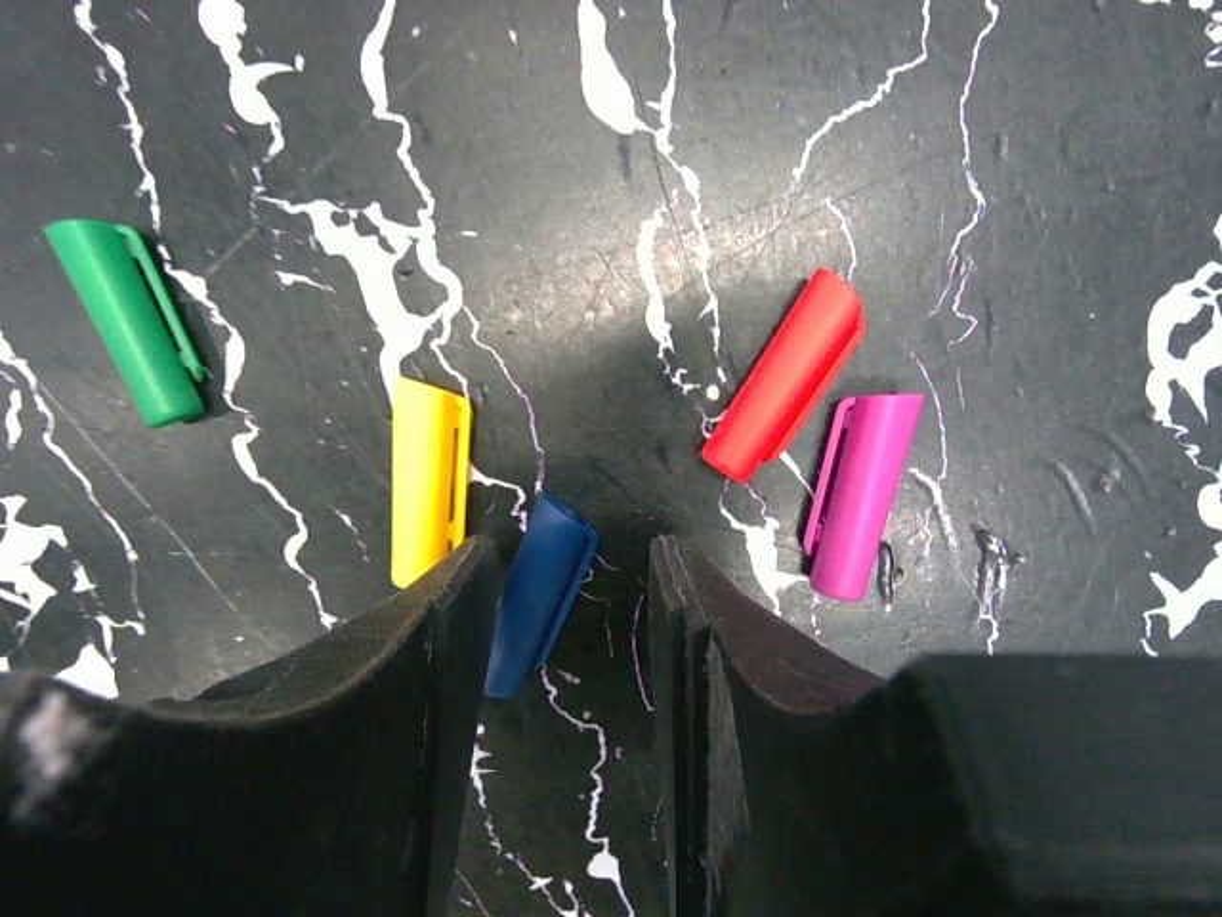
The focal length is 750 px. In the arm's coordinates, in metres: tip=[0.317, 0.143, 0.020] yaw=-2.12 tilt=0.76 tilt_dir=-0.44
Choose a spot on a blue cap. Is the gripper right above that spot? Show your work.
Blue cap: pixel (539, 595)
Where the gripper would land: (571, 549)
Error right in the picture ≈ -0.006 m
Error up in the picture ≈ -0.009 m
Picture right, in the arm's axes = (cos(yaw), sin(yaw)) = (cos(-2.12), sin(-2.12)) = (-0.522, -0.853)
Picture up, in the arm's axes = (-sin(yaw), cos(yaw)) = (0.853, -0.522)
Move = error right * picture right + error up * picture up = -0.006 * (-0.522, -0.853) + (-0.009) * (0.853, -0.522) = (-0.005, 0.010) m
New position = tip + move = (0.317, 0.143) + (-0.005, 0.010) = (0.312, 0.153) m
Length of the move = sqrt((-0.005)^2 + 0.010^2) = 0.011 m
Lined up (within 0.02 m)? 0.011 < 0.02, so yes
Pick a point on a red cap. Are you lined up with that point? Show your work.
Red cap: pixel (783, 373)
Where the gripper would land: (571, 549)
Error right in the picture ≈ 0.040 m
Error up in the picture ≈ 0.036 m
Picture right, in the arm's axes = (cos(yaw), sin(yaw)) = (cos(-2.12), sin(-2.12)) = (-0.522, -0.853)
Picture up, in the arm's axes = (-sin(yaw), cos(yaw)) = (0.853, -0.522)
Move = error right * picture right + error up * picture up = 0.040 * (-0.522, -0.853) + 0.036 * (0.853, -0.522) = (0.010, -0.053) m
New position = tip + move = (0.317, 0.143) + (0.010, -0.053) = (0.327, 0.090) m
Length of the move = sqrt(0.010^2 + (-0.053)^2) = 0.054 m
Lined up (within 0.02 m)? 0.054 >= 0.02, so no
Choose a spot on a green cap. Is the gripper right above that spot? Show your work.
Green cap: pixel (125, 316)
Where the gripper would land: (571, 549)
Error right in the picture ≈ -0.086 m
Error up in the picture ≈ 0.046 m
Picture right, in the arm's axes = (cos(yaw), sin(yaw)) = (cos(-2.12), sin(-2.12)) = (-0.522, -0.853)
Picture up, in the arm's axes = (-sin(yaw), cos(yaw)) = (0.853, -0.522)
Move = error right * picture right + error up * picture up = -0.086 * (-0.522, -0.853) + 0.046 * (0.853, -0.522) = (0.084, 0.049) m
New position = tip + move = (0.317, 0.143) + (0.084, 0.049) = (0.401, 0.192) m
Length of the move = sqrt(0.084^2 + 0.049^2) = 0.097 m
Lined up (within 0.02 m)? 0.097 >= 0.02, so no
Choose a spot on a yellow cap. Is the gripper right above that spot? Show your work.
Yellow cap: pixel (430, 480)
Where the gripper would land: (571, 549)
Error right in the picture ≈ -0.028 m
Error up in the picture ≈ 0.015 m
Picture right, in the arm's axes = (cos(yaw), sin(yaw)) = (cos(-2.12), sin(-2.12)) = (-0.522, -0.853)
Picture up, in the arm's axes = (-sin(yaw), cos(yaw)) = (0.853, -0.522)
Move = error right * picture right + error up * picture up = -0.028 * (-0.522, -0.853) + 0.015 * (0.853, -0.522) = (0.027, 0.016) m
New position = tip + move = (0.317, 0.143) + (0.027, 0.016) = (0.344, 0.159) m
Length of the move = sqrt(0.027^2 + 0.016^2) = 0.031 m
Lined up (within 0.02 m)? 0.031 >= 0.02, so no
